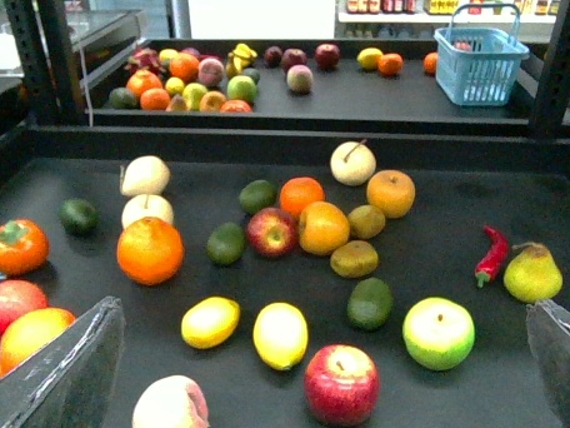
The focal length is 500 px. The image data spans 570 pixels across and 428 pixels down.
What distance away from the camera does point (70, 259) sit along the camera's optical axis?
0.797 m

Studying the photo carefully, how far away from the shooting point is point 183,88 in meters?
1.506

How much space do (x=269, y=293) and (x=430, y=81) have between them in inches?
43.72

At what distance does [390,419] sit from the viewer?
21.51 inches

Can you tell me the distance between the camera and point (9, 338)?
0.556 meters

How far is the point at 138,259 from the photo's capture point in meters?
0.708

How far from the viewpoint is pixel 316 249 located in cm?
78.2

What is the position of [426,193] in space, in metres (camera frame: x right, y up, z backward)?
(0.277, 0.040, -0.973)

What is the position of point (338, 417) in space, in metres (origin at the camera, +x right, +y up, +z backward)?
(0.055, -0.210, -0.517)

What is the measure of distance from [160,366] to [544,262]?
52.7 cm

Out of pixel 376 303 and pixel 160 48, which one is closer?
pixel 376 303

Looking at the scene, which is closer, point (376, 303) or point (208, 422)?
point (208, 422)

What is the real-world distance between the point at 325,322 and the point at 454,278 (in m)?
0.222

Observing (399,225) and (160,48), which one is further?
(160,48)

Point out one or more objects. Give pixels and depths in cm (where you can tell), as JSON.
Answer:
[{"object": "peach", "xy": [171, 413], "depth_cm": 48.5}, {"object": "shelf", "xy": [480, 413]}, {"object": "red apple", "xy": [340, 382], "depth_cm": 51.9}, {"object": "blue basket", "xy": [480, 64], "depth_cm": 133.8}, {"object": "green apple", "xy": [439, 333], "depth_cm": 58.5}]

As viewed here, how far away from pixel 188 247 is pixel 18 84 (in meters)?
0.617

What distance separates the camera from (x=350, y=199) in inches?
37.58

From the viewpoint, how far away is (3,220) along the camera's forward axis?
35.16 inches
